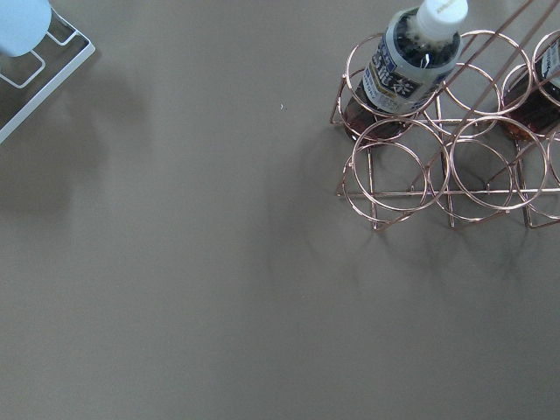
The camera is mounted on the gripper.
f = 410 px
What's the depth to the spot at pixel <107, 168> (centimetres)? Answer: About 48 cm from the camera.
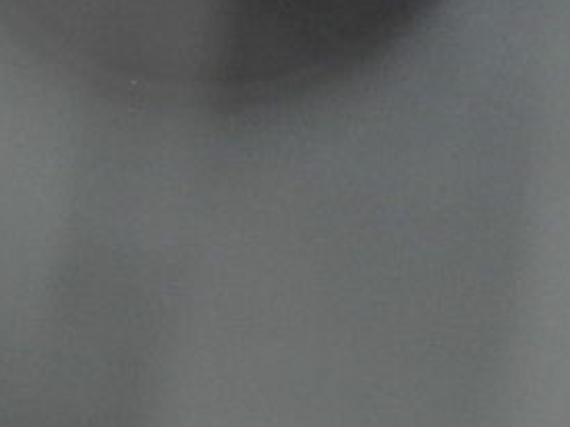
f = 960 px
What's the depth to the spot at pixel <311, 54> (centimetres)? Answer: About 37 cm from the camera.
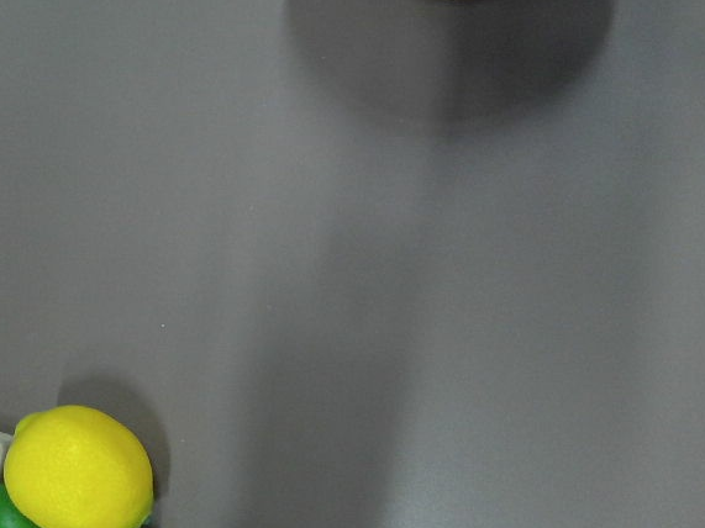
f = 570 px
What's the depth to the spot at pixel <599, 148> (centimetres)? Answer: About 34 cm from the camera.
